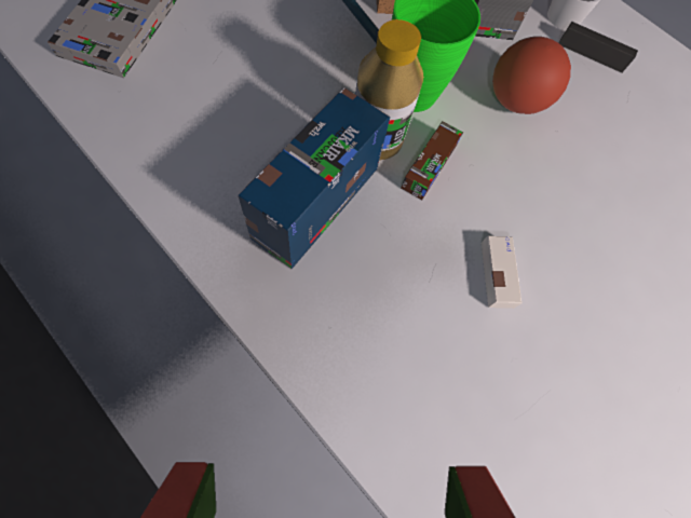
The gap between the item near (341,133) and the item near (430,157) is 2.7 centimetres.
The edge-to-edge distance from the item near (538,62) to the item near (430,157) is 5.4 centimetres.
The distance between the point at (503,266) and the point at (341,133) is 16.6 centimetres.
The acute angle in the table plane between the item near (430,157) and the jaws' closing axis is 59 degrees.
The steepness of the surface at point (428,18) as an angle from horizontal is 85 degrees.
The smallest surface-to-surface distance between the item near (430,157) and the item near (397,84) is 2.0 centimetres.
